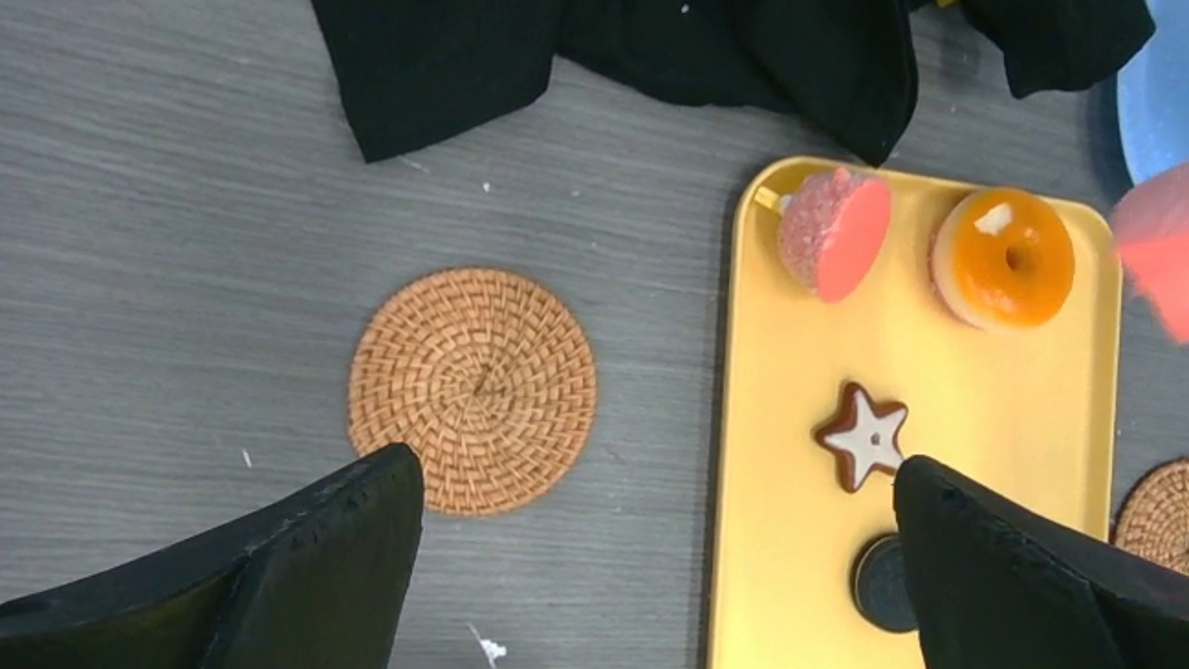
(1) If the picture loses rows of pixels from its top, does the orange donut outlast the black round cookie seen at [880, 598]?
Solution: no
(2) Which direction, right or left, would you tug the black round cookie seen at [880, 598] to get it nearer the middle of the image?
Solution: left
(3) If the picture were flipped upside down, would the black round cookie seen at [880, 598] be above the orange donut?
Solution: yes
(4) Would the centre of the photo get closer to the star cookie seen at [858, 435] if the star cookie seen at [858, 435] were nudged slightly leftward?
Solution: yes
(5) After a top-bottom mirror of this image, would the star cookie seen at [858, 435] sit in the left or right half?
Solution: right
